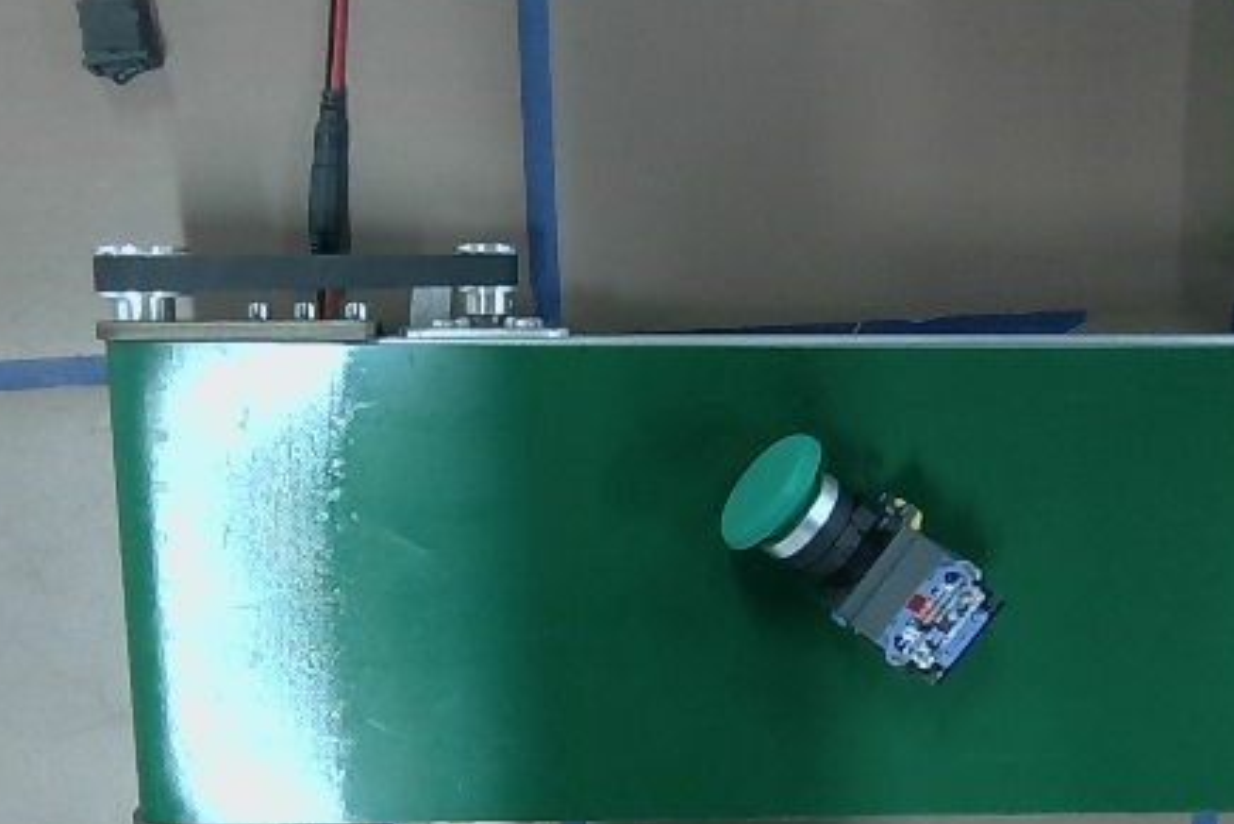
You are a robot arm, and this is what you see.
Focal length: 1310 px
max dimension of the green button at (774, 494)	1.6 in
the green button at (774, 494) camera range	14.9 in
